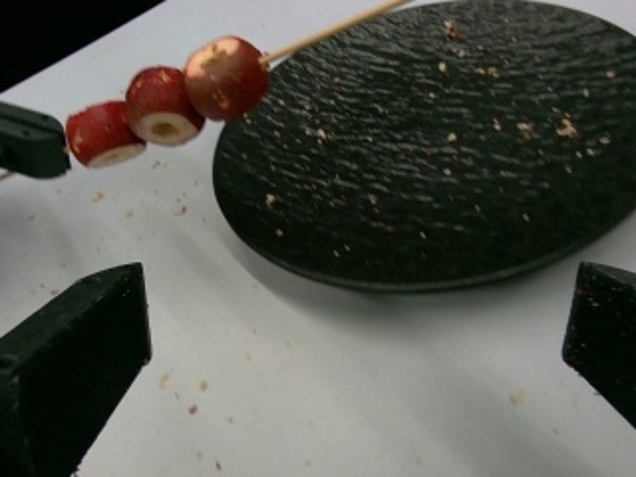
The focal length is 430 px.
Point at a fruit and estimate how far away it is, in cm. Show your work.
Location: (163, 102)
Opposite edges: (142, 70), (177, 143)
Size in the image = sqrt((177 - 142)^2 + (143 - 70)^2) = 81 px
Real size ≈ 2.9 cm
Distance = focal length * real size / size in the image = 430 * 2.9 / 81 = 15.4 cm
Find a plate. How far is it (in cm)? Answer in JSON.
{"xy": [493, 140], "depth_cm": 19.9}
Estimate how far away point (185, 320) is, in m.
0.194
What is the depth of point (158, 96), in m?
0.155
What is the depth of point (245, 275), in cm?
20.2
